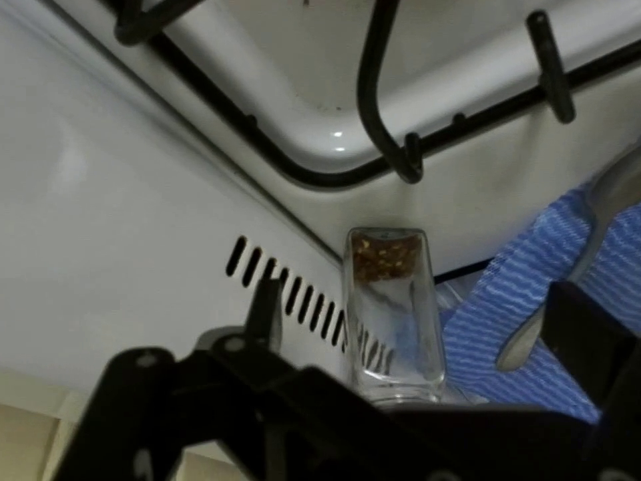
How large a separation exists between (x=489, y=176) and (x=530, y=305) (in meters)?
0.089

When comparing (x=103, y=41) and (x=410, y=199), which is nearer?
(x=103, y=41)

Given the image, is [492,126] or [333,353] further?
[333,353]

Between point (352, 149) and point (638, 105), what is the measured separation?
114 millimetres

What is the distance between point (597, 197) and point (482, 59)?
0.085 m

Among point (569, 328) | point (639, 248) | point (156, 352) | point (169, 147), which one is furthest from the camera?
point (639, 248)

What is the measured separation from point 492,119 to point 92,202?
0.510 feet

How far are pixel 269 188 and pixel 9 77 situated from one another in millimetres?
112

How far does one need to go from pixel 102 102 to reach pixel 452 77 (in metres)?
0.132

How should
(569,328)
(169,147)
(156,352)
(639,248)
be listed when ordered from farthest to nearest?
(639,248)
(169,147)
(569,328)
(156,352)

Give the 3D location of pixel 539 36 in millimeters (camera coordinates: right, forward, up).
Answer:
(65, 146, 61)

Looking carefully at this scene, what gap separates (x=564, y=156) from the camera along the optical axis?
0.216 metres

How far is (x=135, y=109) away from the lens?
0.187 meters

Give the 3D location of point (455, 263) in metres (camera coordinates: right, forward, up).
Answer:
(0.077, 0.282, -0.013)

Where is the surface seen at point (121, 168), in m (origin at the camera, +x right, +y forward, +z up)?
(-0.072, 0.177, 0.026)

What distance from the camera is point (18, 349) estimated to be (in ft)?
0.487

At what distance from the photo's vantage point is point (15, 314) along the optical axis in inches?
5.81

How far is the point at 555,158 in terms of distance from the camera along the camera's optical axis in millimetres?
217

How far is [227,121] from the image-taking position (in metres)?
0.203

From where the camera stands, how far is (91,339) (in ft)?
0.542

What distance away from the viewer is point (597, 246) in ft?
0.785

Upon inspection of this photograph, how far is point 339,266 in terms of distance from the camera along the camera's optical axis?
28.1 centimetres

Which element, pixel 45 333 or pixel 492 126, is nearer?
pixel 45 333
